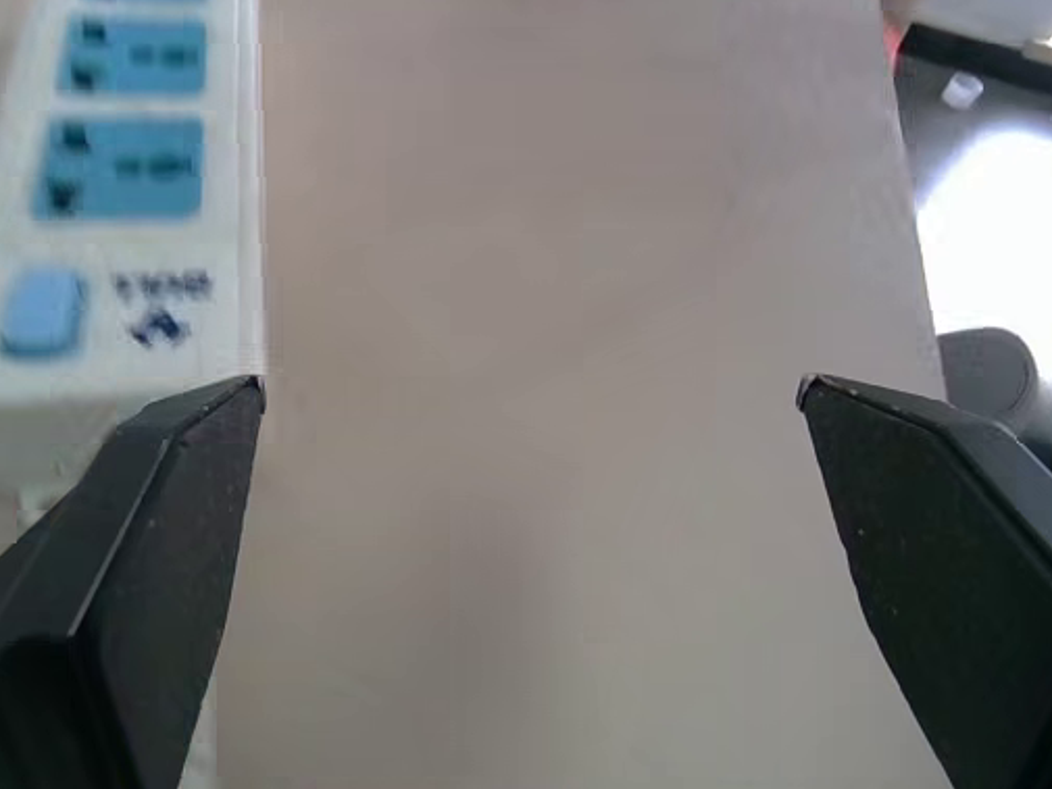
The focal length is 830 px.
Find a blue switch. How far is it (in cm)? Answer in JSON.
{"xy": [44, 302], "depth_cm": 14.4}
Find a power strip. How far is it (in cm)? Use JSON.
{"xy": [105, 292], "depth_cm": 14.9}
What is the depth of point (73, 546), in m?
0.063
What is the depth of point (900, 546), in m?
0.082
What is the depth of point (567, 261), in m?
0.220
